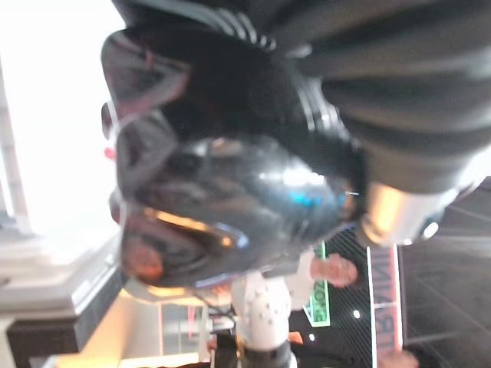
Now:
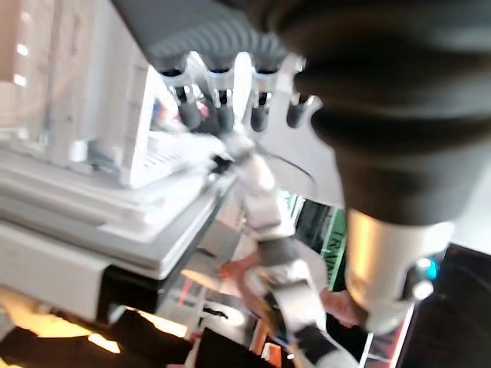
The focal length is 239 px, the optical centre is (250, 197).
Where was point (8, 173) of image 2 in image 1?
out of view
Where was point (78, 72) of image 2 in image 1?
out of view
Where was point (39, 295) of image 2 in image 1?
out of view
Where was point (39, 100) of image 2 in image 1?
out of view
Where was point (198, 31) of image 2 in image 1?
moved
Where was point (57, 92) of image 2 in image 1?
out of view
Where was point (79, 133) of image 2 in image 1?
out of view
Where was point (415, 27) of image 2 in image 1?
on the gripper
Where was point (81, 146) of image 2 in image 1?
out of view
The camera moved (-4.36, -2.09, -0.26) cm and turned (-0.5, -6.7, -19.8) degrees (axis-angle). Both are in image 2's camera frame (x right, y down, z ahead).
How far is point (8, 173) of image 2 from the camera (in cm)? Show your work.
In image 1: out of view, so can't triangulate
Depth ~ 19.1 cm
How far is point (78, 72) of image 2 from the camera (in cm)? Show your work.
In image 1: out of view, so can't triangulate
Depth ~ 19.9 cm
